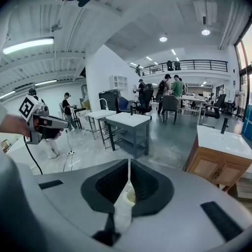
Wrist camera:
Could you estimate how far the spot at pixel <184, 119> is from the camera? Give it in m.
2.068

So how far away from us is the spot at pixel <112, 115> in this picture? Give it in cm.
144.0

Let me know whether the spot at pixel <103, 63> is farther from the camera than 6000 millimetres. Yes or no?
No

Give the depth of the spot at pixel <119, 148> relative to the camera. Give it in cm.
169.4

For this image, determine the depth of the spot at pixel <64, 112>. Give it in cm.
258.4

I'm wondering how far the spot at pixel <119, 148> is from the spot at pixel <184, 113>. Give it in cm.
316.0

